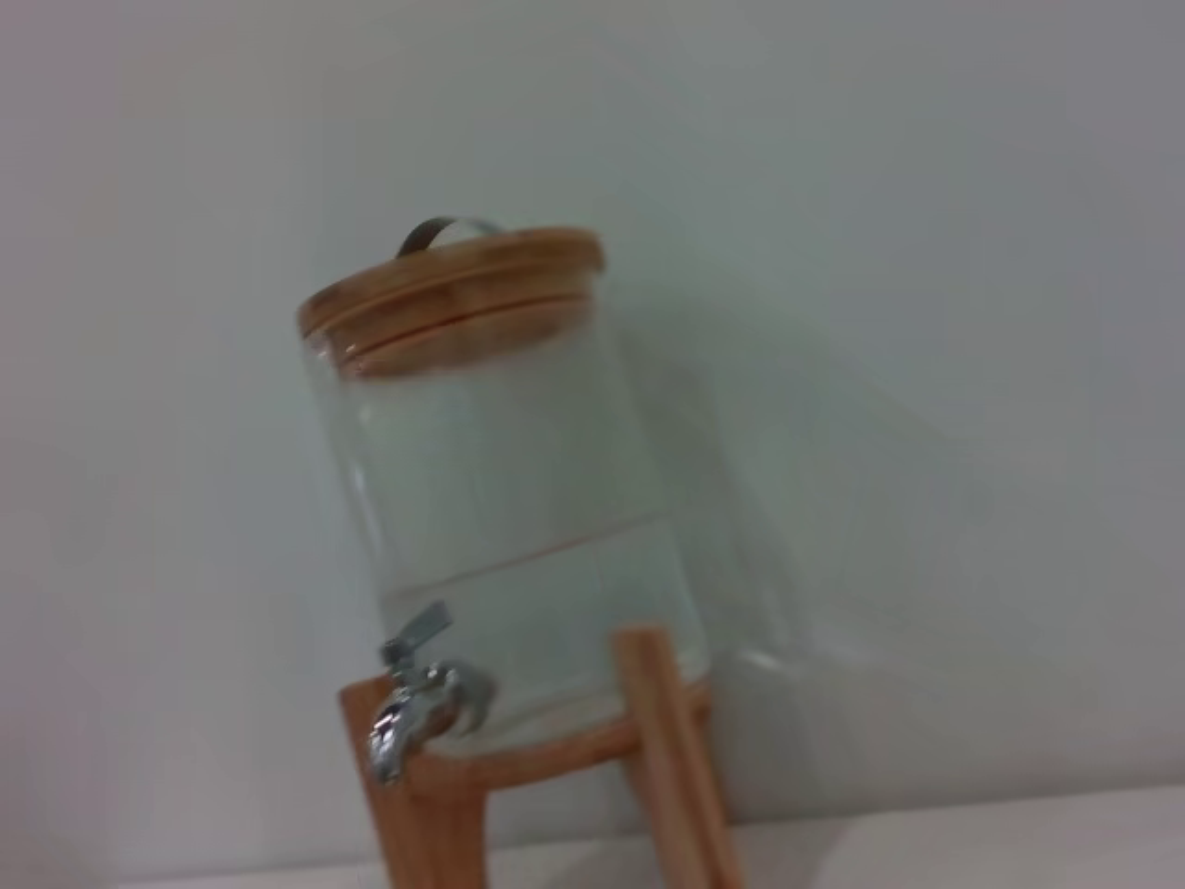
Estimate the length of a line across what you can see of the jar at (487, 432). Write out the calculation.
Actual size: about 25.0 cm
Endpoints: (432, 220), (566, 735)
Apparent size = sqrt((566 - 432)^2 + (735 - 220)^2) = 532 px
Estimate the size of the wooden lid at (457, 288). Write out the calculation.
Actual size: about 14.4 cm
Endpoints: (300, 328), (602, 253)
Apparent size = sqrt((602 - 300)^2 + (328 - 253)^2) = 311 px
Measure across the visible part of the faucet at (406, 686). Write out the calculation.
Actual size: about 4.4 cm
Endpoints: (381, 648), (438, 734)
Apparent size = sqrt((438 - 381)^2 + (734 - 648)^2) = 103 px
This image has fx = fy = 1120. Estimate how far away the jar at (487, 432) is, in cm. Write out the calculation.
Depth = focal length * actual size / apparent size = 1120 * 25.0 / 532 = 52.6 cm
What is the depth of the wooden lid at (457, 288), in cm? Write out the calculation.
Depth = focal length * actual size / apparent size = 1120 * 14.4 / 311 = 51.9 cm
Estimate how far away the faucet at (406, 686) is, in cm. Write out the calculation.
Depth = focal length * actual size / apparent size = 1120 * 4.4 / 103 = 47.8 cm
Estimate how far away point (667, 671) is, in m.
0.455
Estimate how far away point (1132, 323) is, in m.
0.508
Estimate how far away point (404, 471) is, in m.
0.505
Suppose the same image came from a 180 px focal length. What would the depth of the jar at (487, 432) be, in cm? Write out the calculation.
Depth = focal length * actual size / apparent size = 180 * 25.0 / 532 = 8.5 cm
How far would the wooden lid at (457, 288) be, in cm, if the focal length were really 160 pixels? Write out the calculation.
Depth = focal length * actual size / apparent size = 160 * 14.4 / 311 = 7.4 cm
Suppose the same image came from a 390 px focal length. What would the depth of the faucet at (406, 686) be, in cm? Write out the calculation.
Depth = focal length * actual size / apparent size = 390 * 4.4 / 103 = 16.7 cm
